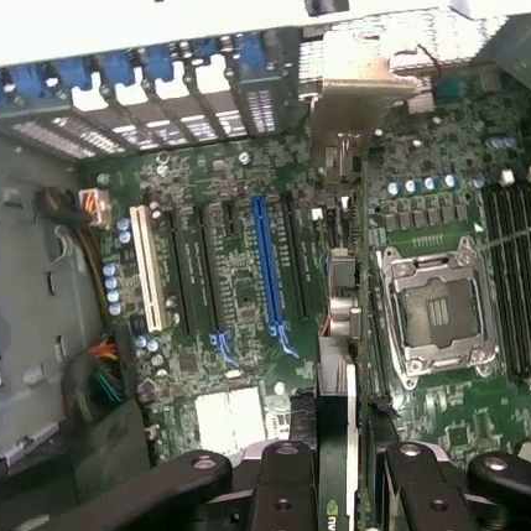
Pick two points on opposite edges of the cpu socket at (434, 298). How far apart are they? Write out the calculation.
True span ≈ 8.3 cm
Opposite edges: (428, 256), (446, 371)
Span in the image = √((446 - 428)² + (371 - 256)²) = 116 px
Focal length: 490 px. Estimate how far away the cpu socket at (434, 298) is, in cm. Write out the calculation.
Depth = focal length × true span / span in the image = 490 × 8.3 / 116 = 35.1 cm
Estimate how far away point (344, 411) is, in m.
0.140
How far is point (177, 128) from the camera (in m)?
0.299
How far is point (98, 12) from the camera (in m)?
0.193
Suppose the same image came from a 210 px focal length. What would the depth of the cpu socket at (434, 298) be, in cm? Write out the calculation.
Depth = focal length × true span / span in the image = 210 × 8.3 / 116 = 15.0 cm
